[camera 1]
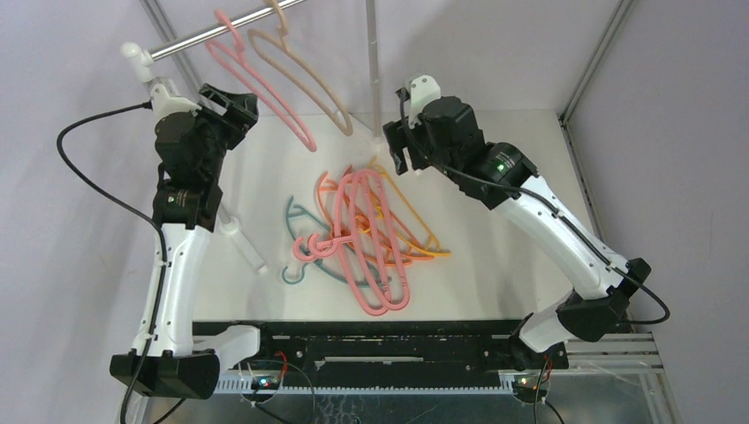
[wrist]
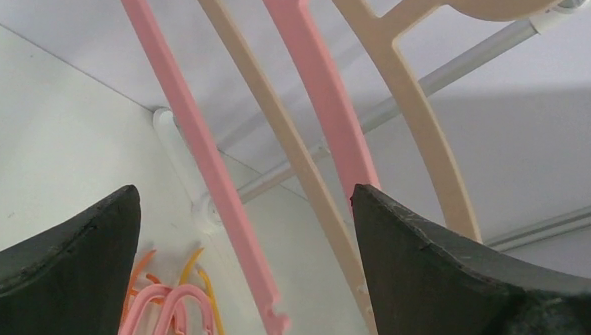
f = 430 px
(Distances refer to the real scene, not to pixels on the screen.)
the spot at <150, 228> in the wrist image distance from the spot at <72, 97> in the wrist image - 22.3 cm.
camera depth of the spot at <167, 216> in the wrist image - 62.9 cm.
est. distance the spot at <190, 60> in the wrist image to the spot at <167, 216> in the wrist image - 23.4 cm.
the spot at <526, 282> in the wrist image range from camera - 7.0 cm.
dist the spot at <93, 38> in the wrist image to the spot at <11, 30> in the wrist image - 11.7 cm.
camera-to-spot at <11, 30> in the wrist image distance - 56.0 cm.
